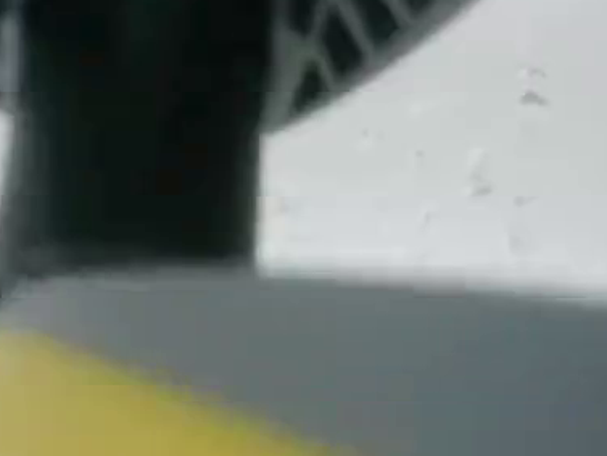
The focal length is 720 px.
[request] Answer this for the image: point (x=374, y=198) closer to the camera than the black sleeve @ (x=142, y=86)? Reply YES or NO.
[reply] NO
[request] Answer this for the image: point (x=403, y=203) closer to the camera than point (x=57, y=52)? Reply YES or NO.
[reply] NO
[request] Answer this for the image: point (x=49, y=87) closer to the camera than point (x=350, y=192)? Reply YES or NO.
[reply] YES
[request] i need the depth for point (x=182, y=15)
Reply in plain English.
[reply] Maybe 8.9 cm.
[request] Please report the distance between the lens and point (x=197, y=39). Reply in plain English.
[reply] About 8.9 cm.
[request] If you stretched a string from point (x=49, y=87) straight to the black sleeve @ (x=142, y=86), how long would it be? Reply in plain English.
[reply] They're about 1.1 cm apart.
